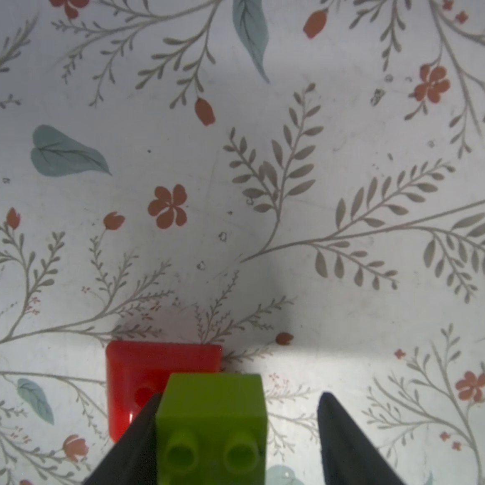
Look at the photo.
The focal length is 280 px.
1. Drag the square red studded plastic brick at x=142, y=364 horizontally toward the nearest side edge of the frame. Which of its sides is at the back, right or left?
right
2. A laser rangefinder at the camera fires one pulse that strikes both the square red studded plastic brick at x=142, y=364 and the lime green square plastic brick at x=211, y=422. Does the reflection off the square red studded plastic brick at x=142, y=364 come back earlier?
no
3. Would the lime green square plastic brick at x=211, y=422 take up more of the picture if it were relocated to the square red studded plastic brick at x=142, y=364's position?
no
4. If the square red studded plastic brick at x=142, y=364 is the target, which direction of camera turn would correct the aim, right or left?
left
